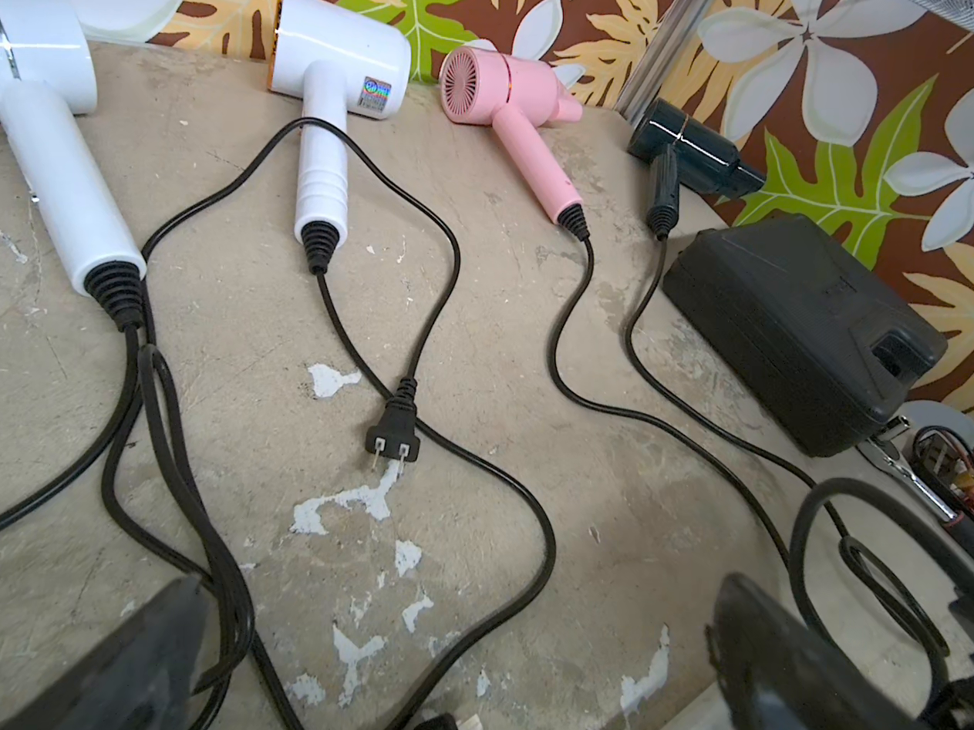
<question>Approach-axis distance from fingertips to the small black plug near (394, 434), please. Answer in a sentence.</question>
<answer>The approach depth from the fingertips to the small black plug near (394, 434) is about 0.147 metres.</answer>
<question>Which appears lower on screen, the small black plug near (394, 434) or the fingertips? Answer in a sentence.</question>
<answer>The fingertips are lower in the photo.</answer>
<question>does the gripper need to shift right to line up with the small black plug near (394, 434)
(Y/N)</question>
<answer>N</answer>
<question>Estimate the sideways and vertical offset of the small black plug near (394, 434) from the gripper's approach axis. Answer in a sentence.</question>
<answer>To center the small black plug near (394, 434) on the tool axis, the gripper moves 0.035 metres to the left and 0.081 metres down.</answer>
